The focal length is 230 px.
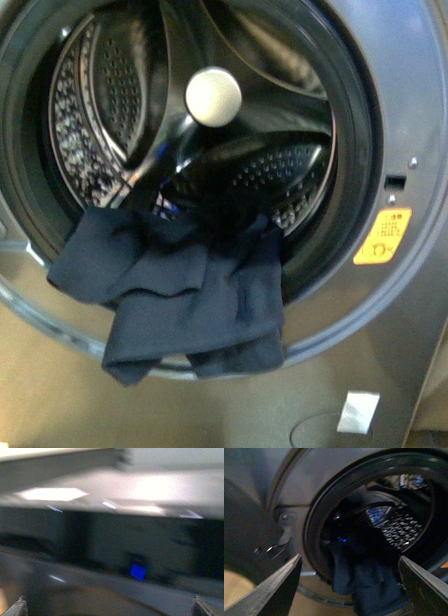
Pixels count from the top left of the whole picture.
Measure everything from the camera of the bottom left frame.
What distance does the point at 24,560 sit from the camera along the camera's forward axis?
1.346 ft

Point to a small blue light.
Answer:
(137,572)

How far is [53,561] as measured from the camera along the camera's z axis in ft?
1.239

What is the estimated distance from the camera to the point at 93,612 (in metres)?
0.386

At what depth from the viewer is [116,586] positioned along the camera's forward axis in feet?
1.099

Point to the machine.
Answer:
[130, 498]

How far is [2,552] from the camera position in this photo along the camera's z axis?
425mm

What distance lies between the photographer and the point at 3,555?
16.96 inches

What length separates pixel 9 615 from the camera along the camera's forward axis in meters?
0.080

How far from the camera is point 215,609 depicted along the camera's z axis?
0.090 meters
